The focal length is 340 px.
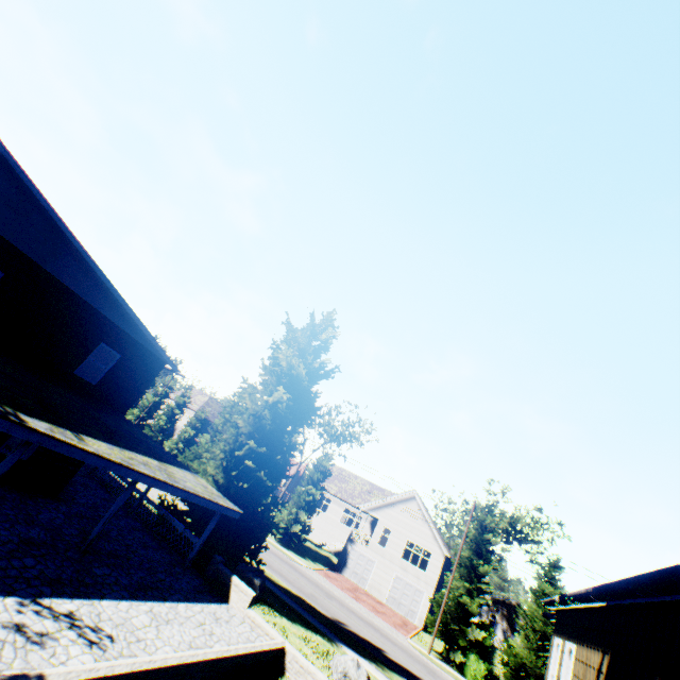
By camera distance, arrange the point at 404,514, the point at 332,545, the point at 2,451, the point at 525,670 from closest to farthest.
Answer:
the point at 2,451 < the point at 525,670 < the point at 404,514 < the point at 332,545

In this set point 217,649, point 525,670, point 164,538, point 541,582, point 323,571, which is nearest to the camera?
point 217,649

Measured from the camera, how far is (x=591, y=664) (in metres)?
6.30

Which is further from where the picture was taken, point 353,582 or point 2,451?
point 353,582

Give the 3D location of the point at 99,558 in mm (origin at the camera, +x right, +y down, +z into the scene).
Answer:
(-8212, 7450, 11602)

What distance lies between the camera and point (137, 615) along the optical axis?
9.70 meters

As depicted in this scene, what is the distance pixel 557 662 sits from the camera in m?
8.96

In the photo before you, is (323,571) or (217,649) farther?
(323,571)

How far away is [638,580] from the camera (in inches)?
152

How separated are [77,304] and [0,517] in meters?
7.56

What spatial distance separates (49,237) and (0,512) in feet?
30.8

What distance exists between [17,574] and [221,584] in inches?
325

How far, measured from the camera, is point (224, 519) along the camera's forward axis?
17969 millimetres

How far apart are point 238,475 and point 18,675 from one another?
1328 cm

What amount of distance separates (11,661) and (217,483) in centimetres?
1250

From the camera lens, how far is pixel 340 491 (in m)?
48.1

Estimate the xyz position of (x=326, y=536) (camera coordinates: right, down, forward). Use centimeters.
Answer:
(-174, 2566, 4450)

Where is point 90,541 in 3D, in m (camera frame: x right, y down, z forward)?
(-8.40, 6.79, 11.46)

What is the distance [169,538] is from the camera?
53.1 ft

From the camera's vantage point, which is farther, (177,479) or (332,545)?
(332,545)

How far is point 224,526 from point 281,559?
1411cm

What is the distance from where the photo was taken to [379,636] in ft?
74.9

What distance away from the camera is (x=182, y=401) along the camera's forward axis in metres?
53.6
